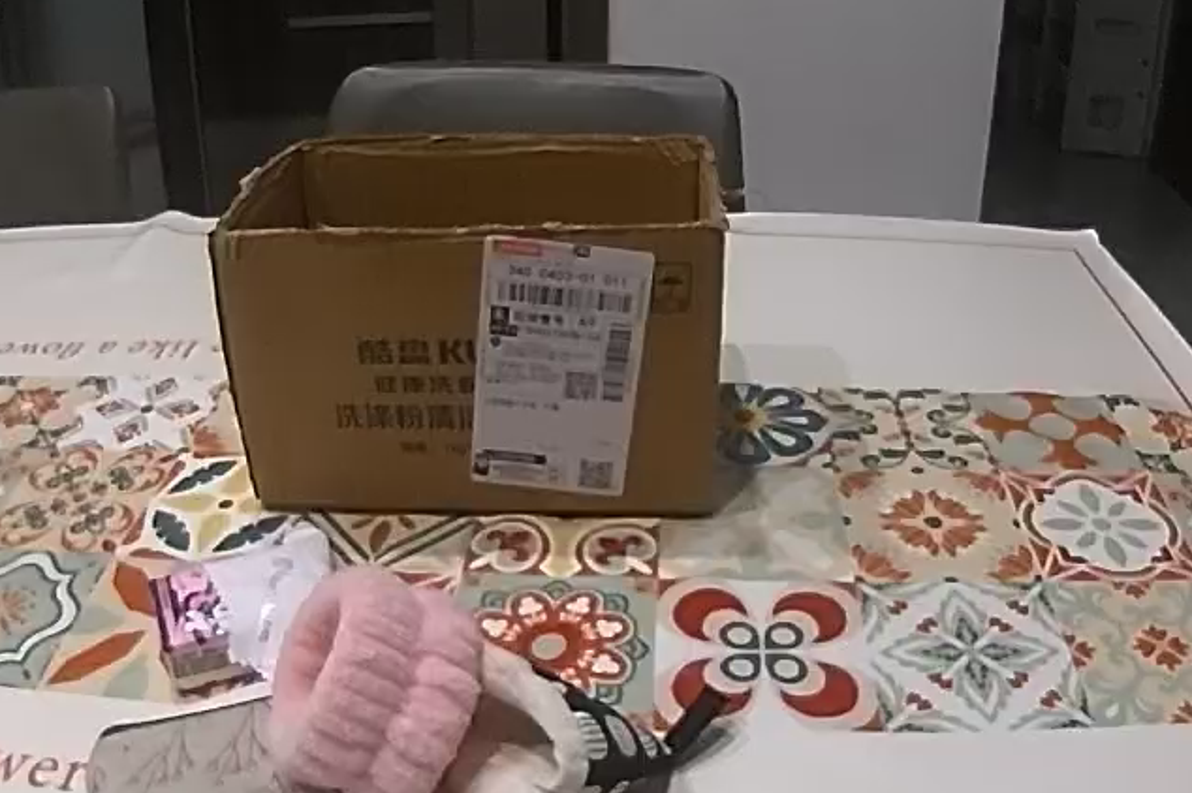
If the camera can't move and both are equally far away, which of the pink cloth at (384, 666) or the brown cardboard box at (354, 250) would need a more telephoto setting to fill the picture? the pink cloth
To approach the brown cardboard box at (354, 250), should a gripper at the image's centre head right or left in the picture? left
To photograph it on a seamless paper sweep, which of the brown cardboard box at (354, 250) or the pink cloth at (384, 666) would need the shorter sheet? the pink cloth
